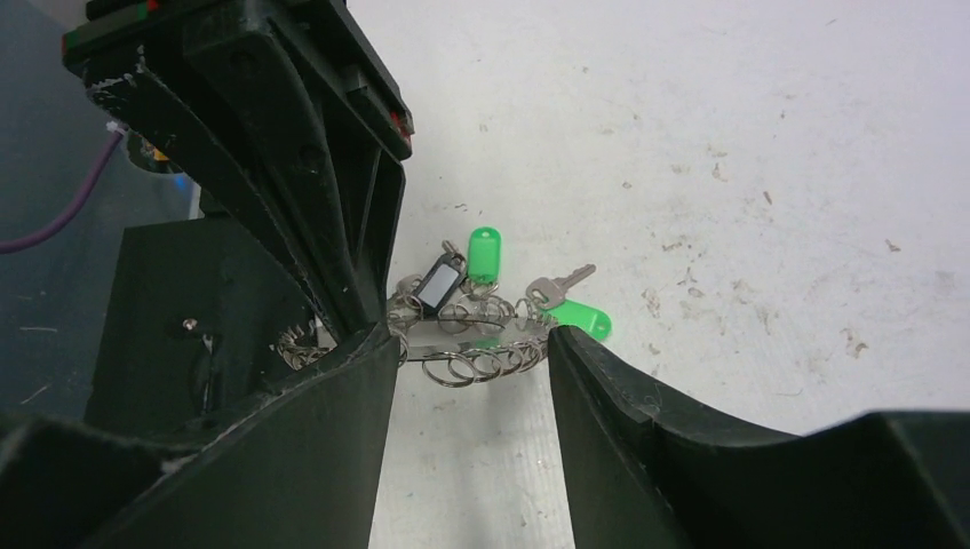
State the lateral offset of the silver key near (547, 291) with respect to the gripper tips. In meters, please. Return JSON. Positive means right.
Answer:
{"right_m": 0.048}
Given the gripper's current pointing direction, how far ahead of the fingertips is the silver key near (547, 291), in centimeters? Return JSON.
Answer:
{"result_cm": 12.7}
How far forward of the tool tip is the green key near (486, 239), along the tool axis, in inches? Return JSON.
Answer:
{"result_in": 6.3}
